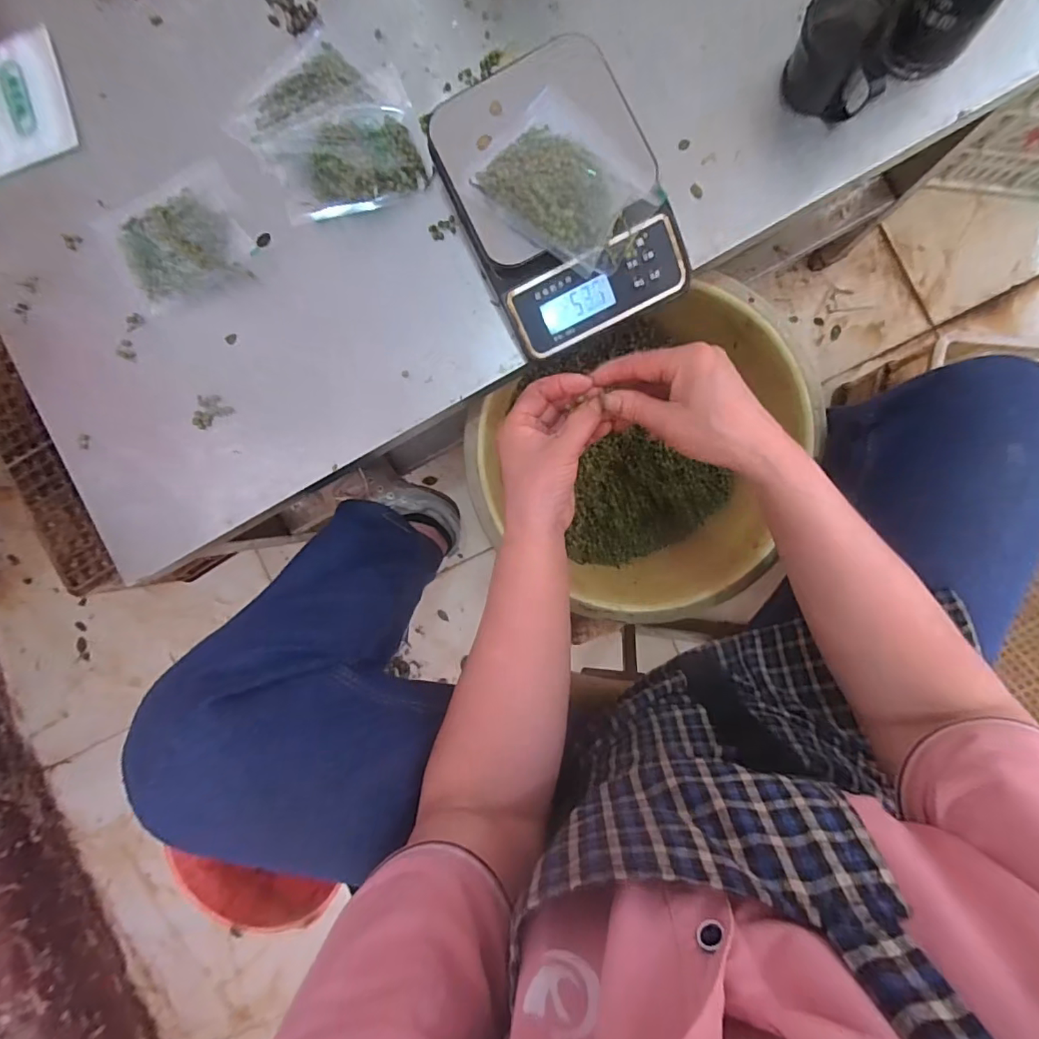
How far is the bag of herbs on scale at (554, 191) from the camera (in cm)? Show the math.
Opposite edges: (490, 156), (619, 263)
Actual span: about 12.6 cm
Apparent span = sqrt((619 - 490)^2 + (263 - 156)^2) = 168 px
Focal length: about 520 px
Distance from the camera = focal length * actual span / apparent span = 520 * 12.6 / 168 = 39.0 cm
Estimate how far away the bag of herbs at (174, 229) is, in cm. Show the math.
Opposite edges: (121, 260), (235, 196)
Actual span: about 12.0 cm
Apparent span = sqrt((235 - 121)^2 + (260 - 196)^2) = 131 px
Distance from the camera = focal length * actual span / apparent span = 520 * 12.0 / 131 = 47.6 cm
